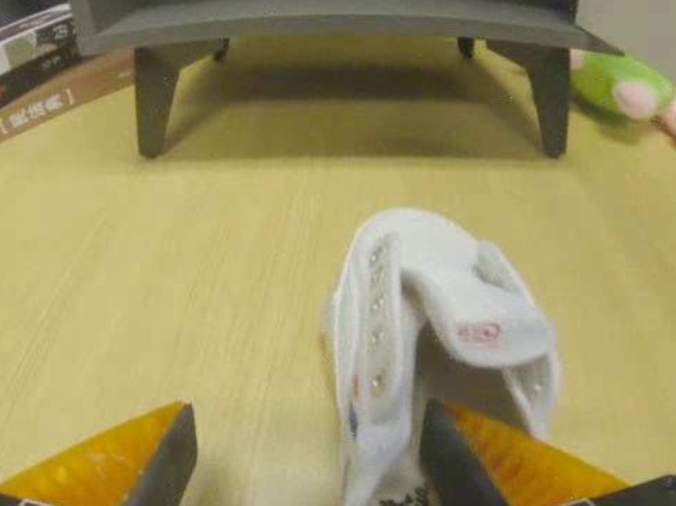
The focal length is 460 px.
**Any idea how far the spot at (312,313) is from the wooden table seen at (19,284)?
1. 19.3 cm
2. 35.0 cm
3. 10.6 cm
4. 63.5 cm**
1. 19.3 cm

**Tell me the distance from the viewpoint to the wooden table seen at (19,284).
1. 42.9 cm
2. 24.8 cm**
2. 24.8 cm

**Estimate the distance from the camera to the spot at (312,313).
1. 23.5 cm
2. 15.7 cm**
1. 23.5 cm

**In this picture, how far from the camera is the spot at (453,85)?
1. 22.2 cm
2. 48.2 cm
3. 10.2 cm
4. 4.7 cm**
2. 48.2 cm

